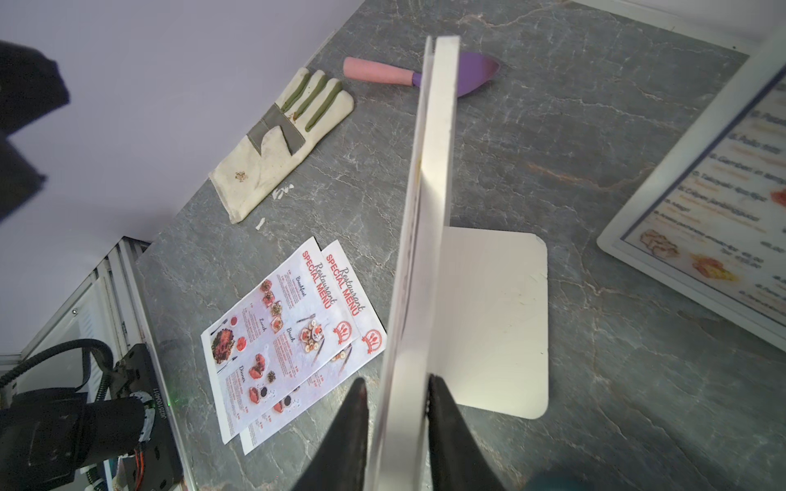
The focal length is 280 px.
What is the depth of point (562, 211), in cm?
27.2
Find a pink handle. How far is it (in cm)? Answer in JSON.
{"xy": [367, 70], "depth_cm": 38.2}
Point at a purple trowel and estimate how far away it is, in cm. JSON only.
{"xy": [479, 67], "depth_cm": 34.2}
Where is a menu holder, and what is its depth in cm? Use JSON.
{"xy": [697, 230], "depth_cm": 18.3}
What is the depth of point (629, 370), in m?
0.221
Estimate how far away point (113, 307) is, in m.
0.462
